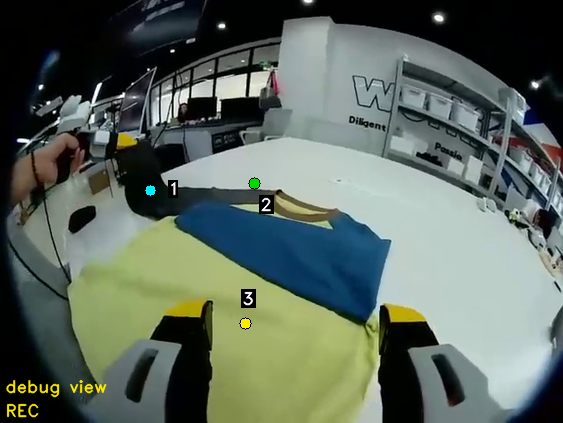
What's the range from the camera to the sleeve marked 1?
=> Around 11.3 inches.
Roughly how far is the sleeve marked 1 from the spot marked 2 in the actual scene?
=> I'd say 9.5 inches.
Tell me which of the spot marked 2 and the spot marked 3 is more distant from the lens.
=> That's the spot marked 2.
